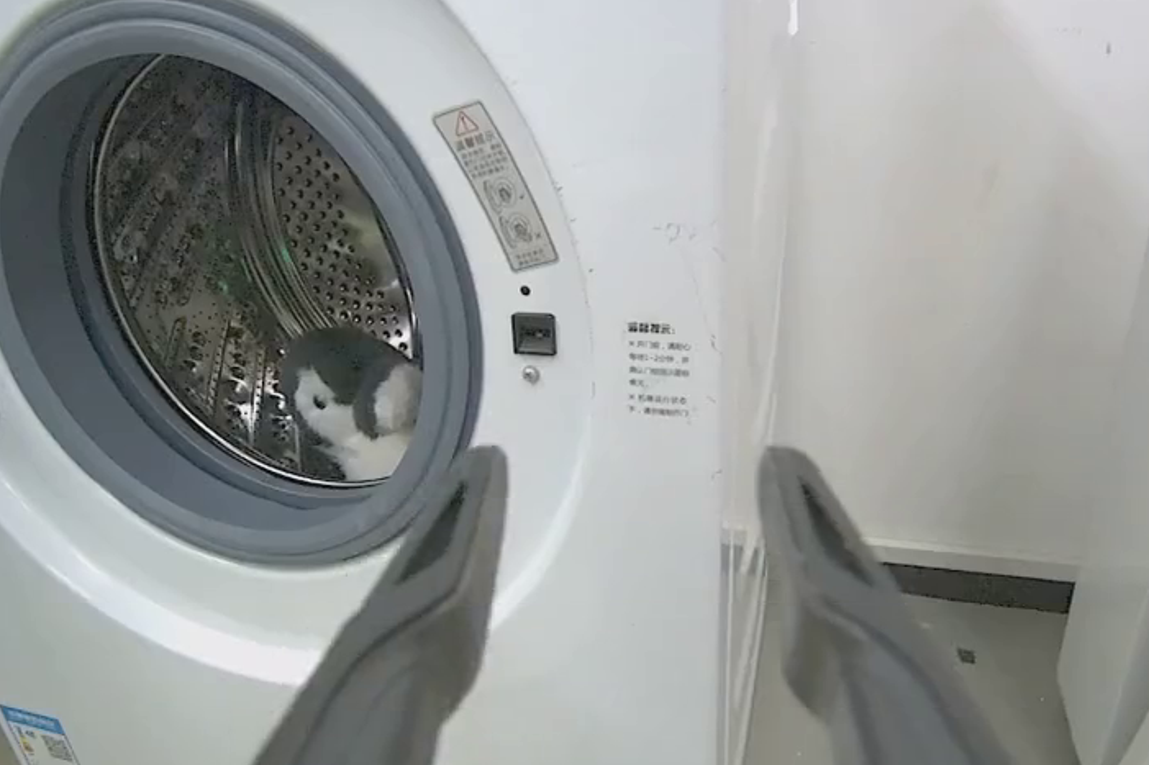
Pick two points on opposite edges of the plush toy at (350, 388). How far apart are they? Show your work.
Physical size ≈ 10.2 cm
Edges: (321, 453), (375, 337)
Size in pixels = √((375 - 321)² + (453 - 337)²) = 128 px
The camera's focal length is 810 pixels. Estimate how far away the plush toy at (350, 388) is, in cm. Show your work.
Distance = focal length · physical size / size in pixels = 810 · 10.2 / 128 = 64.5 cm
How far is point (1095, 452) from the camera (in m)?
0.840
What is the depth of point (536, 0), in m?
0.329
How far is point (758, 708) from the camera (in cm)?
82.4
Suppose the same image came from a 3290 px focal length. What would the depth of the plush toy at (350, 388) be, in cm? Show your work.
Distance = focal length · physical size / size in pixels = 3290 · 10.2 / 128 = 262.2 cm
